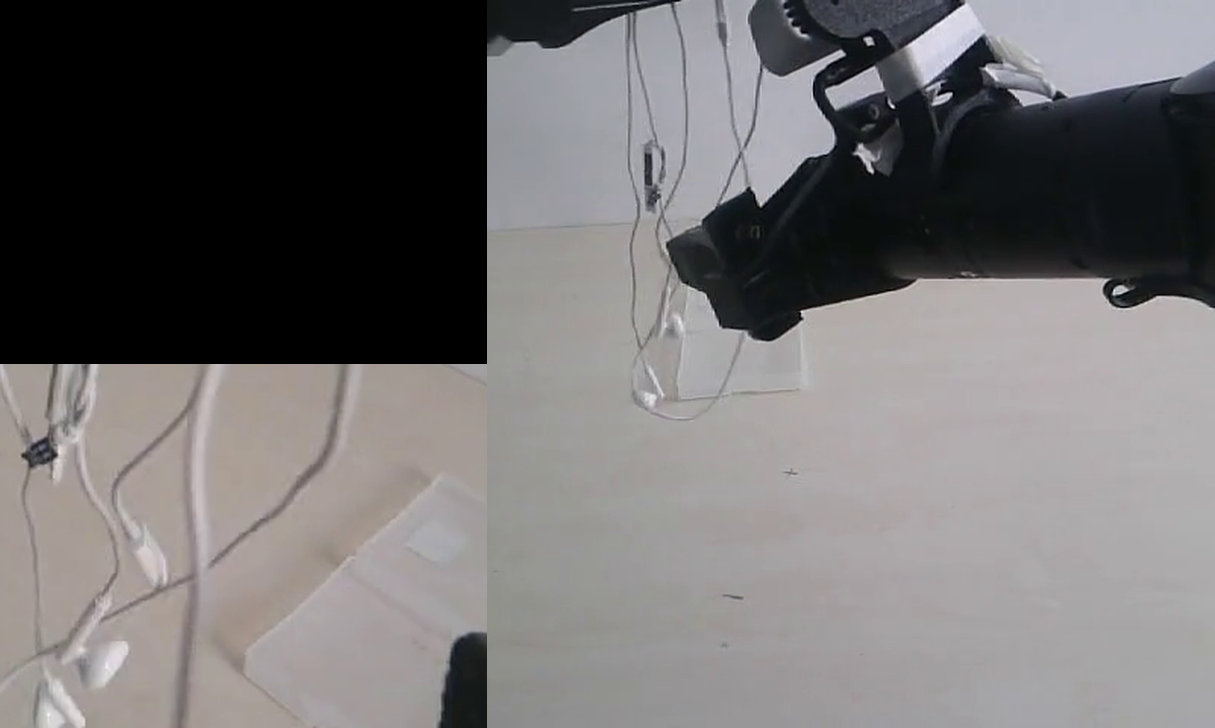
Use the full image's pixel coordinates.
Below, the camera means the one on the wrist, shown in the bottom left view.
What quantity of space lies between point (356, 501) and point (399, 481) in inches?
1.33

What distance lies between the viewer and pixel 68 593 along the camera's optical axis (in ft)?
1.522

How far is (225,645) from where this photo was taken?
450mm

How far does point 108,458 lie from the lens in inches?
21.15

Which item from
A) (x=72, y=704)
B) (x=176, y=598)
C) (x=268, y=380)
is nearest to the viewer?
(x=72, y=704)

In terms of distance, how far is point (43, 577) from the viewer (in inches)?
18.47

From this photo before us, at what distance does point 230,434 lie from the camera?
0.560 metres

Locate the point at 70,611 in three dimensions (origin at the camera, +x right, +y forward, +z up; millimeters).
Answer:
(-94, 457, -36)

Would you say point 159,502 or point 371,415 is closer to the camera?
point 159,502

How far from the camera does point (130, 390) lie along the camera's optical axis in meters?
0.583

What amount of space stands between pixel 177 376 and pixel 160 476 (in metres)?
0.105

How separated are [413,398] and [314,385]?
2.69 inches

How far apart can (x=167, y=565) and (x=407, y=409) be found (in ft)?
0.707

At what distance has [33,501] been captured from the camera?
0.507 meters

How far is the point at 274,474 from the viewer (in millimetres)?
538

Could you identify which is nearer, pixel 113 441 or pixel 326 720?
pixel 326 720

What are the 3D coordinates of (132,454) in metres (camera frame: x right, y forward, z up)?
(-0.073, 0.541, 0.059)

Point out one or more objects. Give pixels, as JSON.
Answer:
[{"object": "clear case", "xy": [433, 612]}, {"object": "earphone cable", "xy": [198, 475]}]
